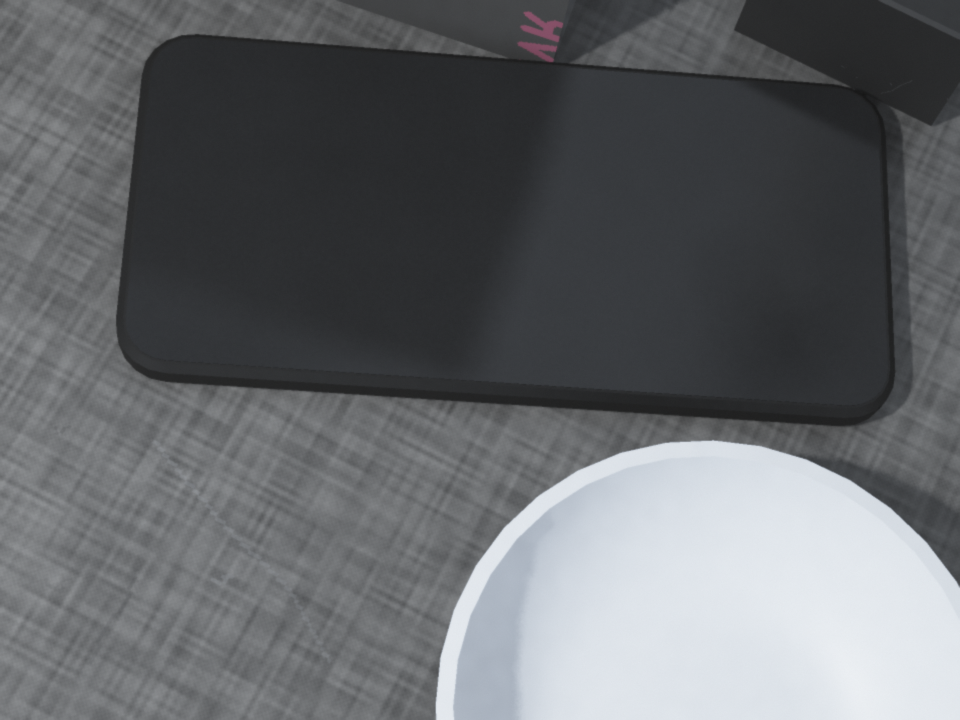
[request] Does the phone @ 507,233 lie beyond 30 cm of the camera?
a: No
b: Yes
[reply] b
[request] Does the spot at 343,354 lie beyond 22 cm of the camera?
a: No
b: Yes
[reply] b
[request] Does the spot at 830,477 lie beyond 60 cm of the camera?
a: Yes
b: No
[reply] b
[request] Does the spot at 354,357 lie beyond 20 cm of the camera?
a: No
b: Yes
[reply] b
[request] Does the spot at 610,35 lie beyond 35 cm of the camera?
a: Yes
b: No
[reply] a
